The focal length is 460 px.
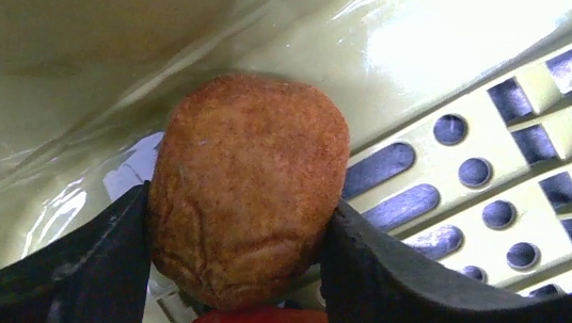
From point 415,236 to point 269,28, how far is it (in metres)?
0.081

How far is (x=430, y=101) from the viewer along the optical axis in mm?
142

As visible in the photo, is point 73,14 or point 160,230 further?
point 73,14

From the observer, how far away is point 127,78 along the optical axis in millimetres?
149

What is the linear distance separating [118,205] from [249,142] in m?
0.040

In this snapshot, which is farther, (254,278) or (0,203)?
(0,203)

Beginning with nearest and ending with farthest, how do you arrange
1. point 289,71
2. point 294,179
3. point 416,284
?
point 416,284 < point 294,179 < point 289,71

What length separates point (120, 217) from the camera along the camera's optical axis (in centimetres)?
11.2

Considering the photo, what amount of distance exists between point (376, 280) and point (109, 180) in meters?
0.105

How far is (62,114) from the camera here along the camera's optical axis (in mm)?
153

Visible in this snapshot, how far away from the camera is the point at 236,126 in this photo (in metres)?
0.117

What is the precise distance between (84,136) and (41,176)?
22 millimetres

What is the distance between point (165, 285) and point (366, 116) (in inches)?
3.59

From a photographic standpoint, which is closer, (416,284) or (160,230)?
(416,284)

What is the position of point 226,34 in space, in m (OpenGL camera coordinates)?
(-0.018, 0.039, -0.139)

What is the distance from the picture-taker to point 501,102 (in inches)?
5.55

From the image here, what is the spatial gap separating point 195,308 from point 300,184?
0.249ft

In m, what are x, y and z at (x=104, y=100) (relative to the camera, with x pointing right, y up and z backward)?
(-0.062, 0.021, -0.150)

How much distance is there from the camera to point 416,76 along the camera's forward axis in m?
0.140

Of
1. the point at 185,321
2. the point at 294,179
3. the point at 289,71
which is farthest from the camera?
the point at 185,321

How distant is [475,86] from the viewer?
0.140 meters

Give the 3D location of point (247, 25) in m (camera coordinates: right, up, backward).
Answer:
(-0.012, 0.041, -0.137)

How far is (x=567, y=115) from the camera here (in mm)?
140
